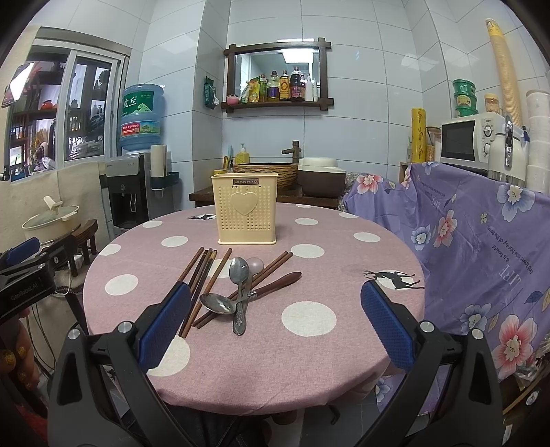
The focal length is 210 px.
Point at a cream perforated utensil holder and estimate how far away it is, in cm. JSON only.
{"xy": [245, 197], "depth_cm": 44.1}
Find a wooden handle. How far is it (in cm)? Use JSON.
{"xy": [291, 278], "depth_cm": 33.2}
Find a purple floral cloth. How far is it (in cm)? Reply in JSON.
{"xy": [443, 204], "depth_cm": 70.4}
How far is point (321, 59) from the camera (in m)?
1.114
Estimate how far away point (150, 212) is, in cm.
100.2
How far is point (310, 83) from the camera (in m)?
1.149
